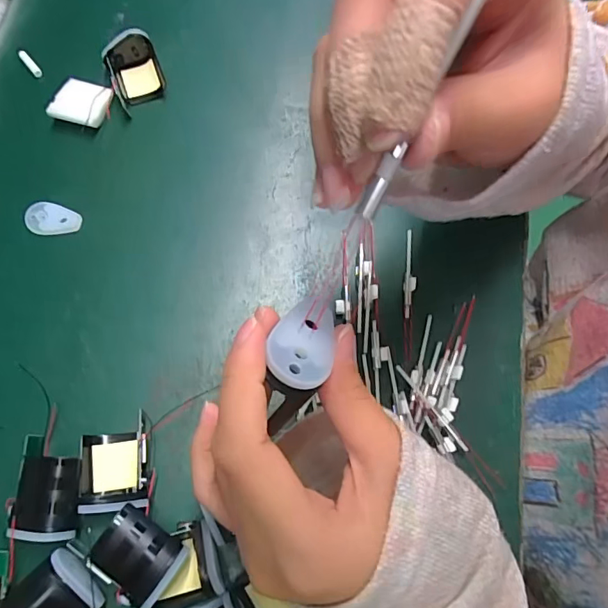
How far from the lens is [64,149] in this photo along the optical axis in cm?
31.4

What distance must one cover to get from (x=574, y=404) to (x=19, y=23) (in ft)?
1.464

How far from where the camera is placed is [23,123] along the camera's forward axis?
314mm

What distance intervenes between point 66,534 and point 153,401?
3.16 inches

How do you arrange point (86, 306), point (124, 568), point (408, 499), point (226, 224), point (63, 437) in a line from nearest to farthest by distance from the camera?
1. point (408, 499)
2. point (124, 568)
3. point (63, 437)
4. point (86, 306)
5. point (226, 224)

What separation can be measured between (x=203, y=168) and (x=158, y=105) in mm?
62

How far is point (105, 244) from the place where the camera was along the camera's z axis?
296 mm

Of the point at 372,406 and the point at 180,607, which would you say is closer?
the point at 372,406

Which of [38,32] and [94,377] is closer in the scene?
[94,377]

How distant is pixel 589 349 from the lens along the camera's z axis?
0.263 metres

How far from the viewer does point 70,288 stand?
281 millimetres

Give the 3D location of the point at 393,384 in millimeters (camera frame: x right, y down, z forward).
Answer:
(52, 49, 277)

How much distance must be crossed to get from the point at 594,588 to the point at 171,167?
1.108 feet

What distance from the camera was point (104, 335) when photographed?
0.892ft

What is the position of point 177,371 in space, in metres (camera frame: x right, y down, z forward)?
(-0.076, 0.041, 0.270)

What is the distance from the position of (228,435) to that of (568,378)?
0.725 feet

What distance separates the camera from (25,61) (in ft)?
1.091

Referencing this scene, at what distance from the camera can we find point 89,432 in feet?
0.828

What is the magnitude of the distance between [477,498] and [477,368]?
0.139m

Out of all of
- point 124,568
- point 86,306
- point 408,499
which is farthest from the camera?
point 86,306

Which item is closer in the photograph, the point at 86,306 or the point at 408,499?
the point at 408,499

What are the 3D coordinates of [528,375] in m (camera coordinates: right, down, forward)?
(0.137, 0.045, 0.297)

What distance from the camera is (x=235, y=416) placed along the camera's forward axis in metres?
0.128
